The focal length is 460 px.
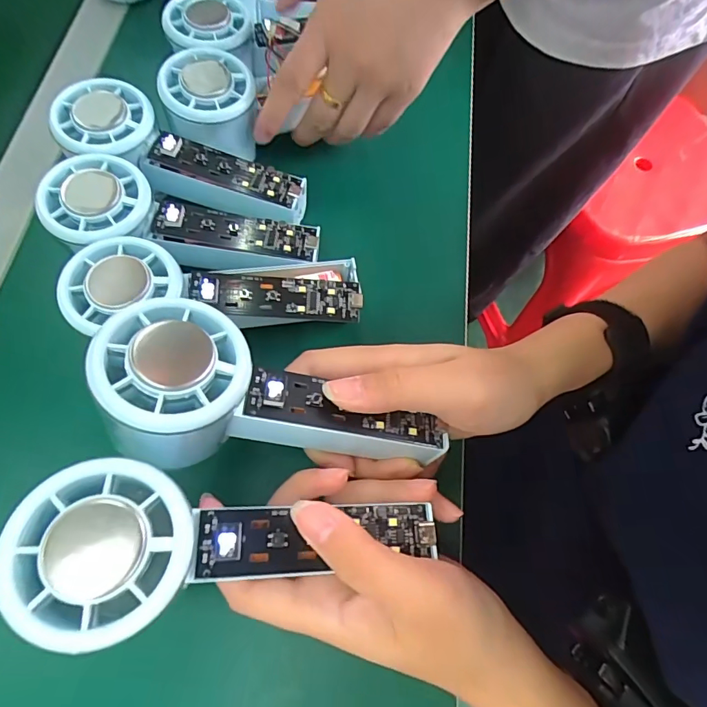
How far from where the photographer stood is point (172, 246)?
0.864 ft

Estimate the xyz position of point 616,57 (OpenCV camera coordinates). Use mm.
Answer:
(230, -258, 399)

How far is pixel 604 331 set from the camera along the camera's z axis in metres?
0.26

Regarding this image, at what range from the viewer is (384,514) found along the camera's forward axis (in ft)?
0.63

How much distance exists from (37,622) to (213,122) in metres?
0.26

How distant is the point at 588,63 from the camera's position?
1.341 ft

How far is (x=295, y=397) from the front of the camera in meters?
0.20

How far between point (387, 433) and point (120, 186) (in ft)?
0.65

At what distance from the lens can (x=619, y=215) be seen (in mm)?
651

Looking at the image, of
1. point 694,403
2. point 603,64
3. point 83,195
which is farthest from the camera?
point 603,64

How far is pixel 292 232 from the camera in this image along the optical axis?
27.3cm

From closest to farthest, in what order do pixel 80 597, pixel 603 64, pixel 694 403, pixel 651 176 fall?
pixel 80 597
pixel 694 403
pixel 603 64
pixel 651 176

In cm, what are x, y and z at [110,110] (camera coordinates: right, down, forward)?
(-14.1, -14.1, 26.6)

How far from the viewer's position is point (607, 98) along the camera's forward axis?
442mm

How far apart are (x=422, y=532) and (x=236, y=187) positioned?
8.78 inches

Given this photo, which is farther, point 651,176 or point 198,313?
point 651,176

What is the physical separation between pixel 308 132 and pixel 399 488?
0.23 meters

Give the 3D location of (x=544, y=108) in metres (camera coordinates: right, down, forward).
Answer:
(0.193, -0.247, 0.463)

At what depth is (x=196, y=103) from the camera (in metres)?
0.27

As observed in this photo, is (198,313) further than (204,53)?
No

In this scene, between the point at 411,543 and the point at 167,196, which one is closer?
the point at 411,543

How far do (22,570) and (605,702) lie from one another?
9.84 inches

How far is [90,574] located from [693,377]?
27.4cm
